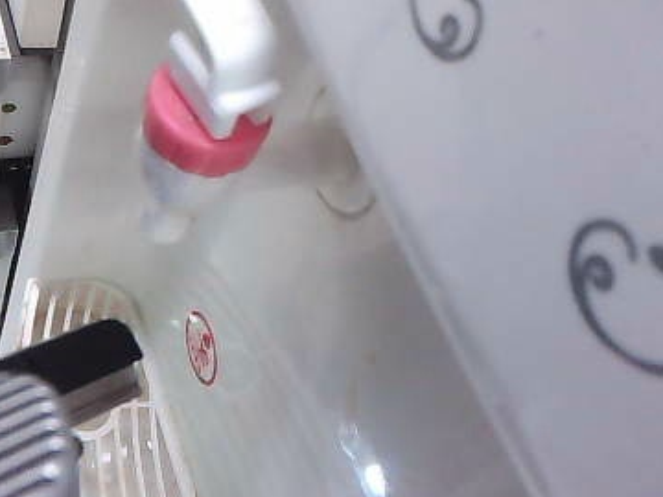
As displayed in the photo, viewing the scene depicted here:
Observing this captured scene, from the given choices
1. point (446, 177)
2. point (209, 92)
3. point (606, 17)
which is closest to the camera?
point (606, 17)

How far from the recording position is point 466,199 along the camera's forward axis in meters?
0.090

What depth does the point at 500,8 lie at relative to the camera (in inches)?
3.22

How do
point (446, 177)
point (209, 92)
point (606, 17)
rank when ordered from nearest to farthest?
point (606, 17)
point (446, 177)
point (209, 92)

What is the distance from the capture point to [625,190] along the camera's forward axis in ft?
0.243

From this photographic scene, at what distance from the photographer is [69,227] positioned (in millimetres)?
265

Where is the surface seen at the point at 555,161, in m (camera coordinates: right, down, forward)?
(0.021, -0.008, 0.080)

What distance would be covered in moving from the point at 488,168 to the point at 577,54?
0.016 meters

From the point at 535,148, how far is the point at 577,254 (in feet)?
0.036

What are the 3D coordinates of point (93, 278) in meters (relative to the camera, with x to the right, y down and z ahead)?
(-0.083, 0.011, 0.291)

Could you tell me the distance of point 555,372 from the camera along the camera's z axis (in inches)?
3.33

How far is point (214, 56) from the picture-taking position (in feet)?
0.417

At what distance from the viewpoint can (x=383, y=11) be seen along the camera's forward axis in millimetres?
96

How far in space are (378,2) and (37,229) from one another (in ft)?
0.659

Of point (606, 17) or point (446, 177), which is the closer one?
point (606, 17)

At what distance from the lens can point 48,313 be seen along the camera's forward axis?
11.21 inches

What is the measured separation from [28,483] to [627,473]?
52 mm

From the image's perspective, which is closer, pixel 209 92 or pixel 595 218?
pixel 595 218

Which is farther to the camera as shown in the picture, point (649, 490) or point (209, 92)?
point (209, 92)

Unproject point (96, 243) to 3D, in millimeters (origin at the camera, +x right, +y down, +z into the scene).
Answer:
(-78, -2, 275)

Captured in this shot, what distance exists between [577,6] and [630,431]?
3.9cm

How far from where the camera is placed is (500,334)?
90mm

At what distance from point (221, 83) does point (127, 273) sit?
17.0cm
